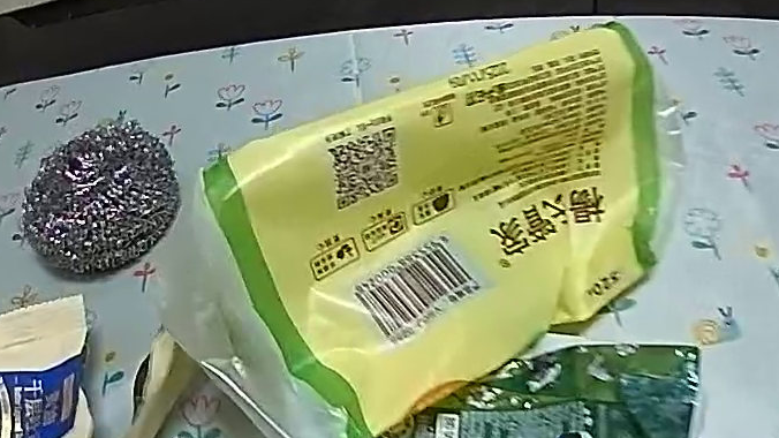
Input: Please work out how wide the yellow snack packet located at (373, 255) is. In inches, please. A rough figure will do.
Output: 3 in
